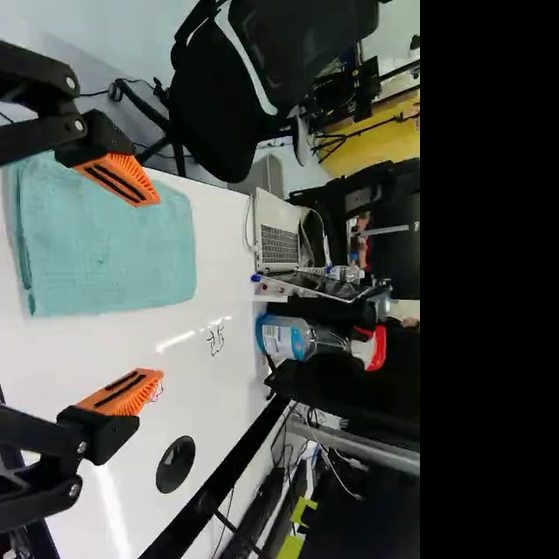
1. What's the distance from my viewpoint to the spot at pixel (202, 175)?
about 154.4 cm
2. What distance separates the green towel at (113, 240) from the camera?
about 26.8 cm
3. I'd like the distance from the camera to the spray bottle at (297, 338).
about 49.5 cm
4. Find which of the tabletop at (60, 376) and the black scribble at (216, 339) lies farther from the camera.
the black scribble
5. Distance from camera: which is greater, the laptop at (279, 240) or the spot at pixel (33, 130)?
the laptop at (279, 240)
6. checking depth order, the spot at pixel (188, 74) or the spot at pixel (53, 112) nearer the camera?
the spot at pixel (53, 112)
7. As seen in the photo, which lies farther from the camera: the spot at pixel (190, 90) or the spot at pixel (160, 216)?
the spot at pixel (190, 90)
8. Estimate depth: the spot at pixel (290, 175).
about 272.7 cm
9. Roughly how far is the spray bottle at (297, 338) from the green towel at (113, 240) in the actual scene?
about 44.7 cm
